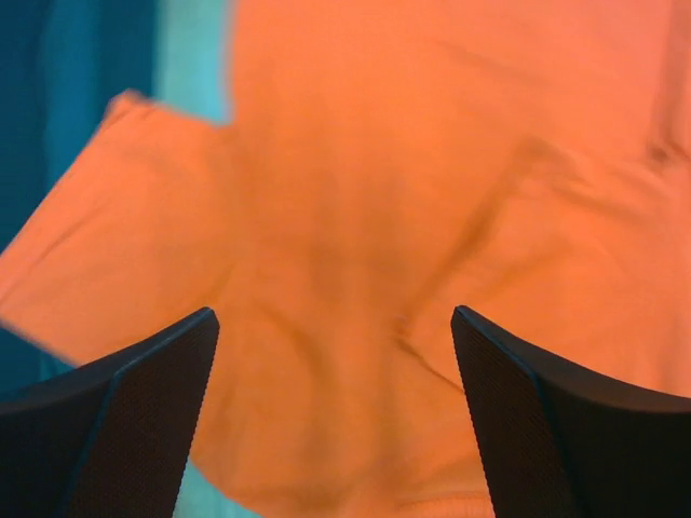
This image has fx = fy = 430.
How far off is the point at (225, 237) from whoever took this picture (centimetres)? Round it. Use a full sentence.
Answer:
The distance between the lens and the point at (225, 237) is 25 centimetres.
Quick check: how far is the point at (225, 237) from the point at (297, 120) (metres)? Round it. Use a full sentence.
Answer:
Taking depth into account, the point at (225, 237) and the point at (297, 120) are 0.08 metres apart.
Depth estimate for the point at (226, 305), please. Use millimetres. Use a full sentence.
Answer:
From where the picture was taken, the point at (226, 305) is about 251 millimetres away.
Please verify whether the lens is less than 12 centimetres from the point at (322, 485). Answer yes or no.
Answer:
No
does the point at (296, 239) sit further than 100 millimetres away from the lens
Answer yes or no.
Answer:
Yes
